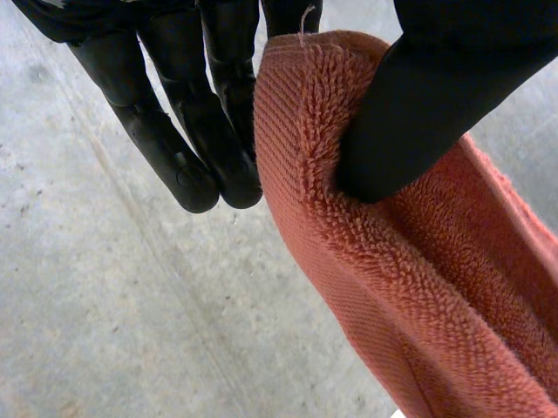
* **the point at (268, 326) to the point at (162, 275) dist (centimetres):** 24.9
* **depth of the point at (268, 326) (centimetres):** 73.7
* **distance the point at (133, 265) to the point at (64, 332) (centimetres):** 16.4
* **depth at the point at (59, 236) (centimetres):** 65.1
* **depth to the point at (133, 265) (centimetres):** 67.9
